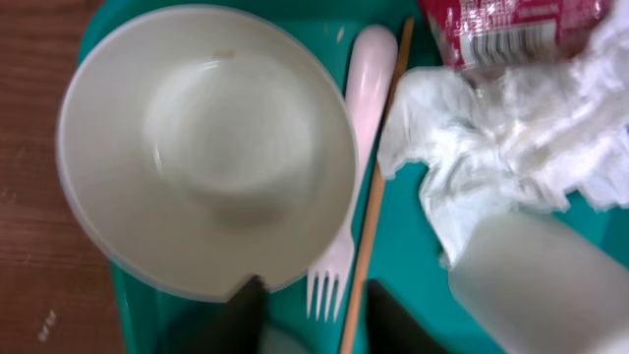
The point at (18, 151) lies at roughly 0.175 m from the camera.
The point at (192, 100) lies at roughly 0.155 m from the camera.
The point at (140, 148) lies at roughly 0.157 m from the camera.
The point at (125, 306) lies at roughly 0.185 m from the camera.
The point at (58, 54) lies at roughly 0.161 m from the camera.
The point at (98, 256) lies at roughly 0.194 m from the camera.
